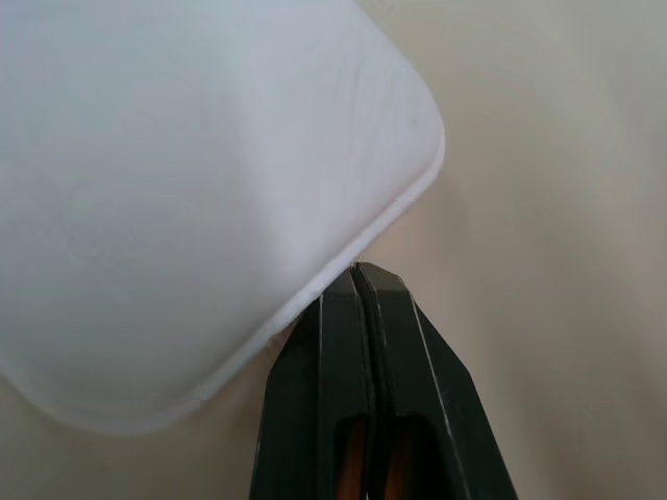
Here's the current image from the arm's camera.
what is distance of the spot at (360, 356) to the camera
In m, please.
0.062 m
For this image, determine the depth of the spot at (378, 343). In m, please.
0.064 m
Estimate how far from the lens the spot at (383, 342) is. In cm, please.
6.3 cm
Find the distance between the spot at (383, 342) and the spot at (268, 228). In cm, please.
2.7 cm
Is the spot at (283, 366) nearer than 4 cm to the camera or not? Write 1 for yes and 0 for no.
0
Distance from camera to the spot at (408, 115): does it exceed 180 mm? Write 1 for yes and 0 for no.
0
